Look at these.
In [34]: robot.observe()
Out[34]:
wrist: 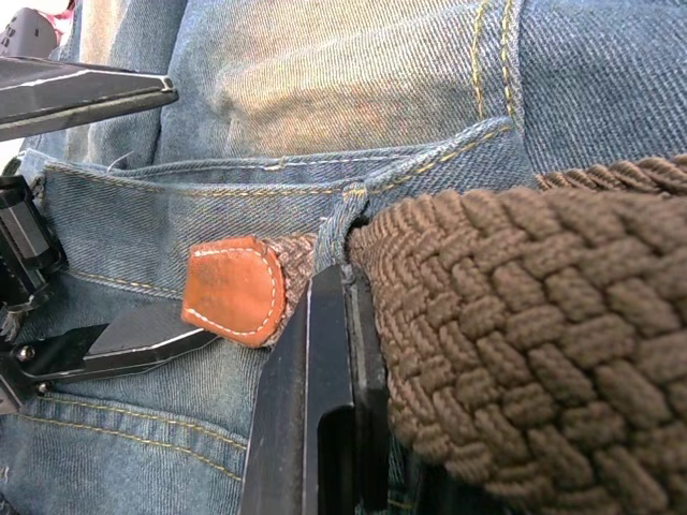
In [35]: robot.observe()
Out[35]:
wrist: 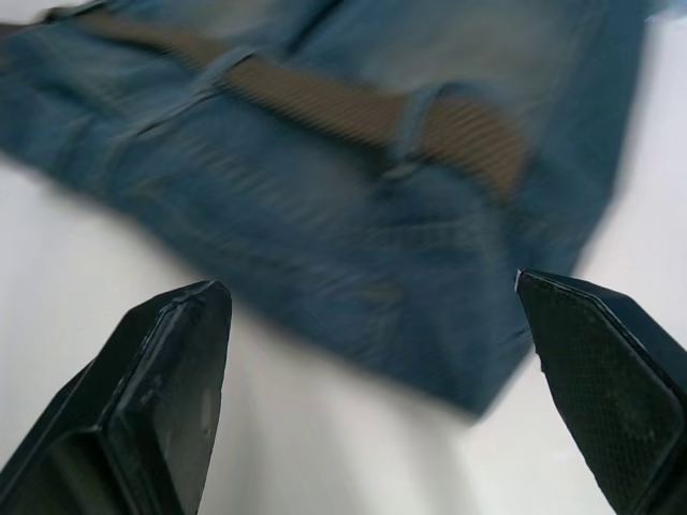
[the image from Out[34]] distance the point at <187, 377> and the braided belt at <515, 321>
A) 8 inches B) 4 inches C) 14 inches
B)

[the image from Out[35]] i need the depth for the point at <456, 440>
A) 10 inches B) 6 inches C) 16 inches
B)

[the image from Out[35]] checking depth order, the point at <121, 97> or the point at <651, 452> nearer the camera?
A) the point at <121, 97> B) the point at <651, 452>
B)

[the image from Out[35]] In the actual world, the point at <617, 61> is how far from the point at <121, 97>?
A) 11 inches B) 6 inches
A)

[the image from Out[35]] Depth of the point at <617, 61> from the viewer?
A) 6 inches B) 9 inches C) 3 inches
B)

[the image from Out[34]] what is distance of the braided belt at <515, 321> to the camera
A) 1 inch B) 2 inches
B)

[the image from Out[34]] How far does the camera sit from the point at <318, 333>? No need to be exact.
3 inches

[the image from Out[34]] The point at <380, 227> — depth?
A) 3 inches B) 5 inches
A)

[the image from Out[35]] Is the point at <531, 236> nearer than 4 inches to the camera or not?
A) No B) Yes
A)

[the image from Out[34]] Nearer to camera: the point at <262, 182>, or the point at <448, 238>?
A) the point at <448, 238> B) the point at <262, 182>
A)

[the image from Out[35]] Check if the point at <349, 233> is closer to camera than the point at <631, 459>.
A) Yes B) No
B)

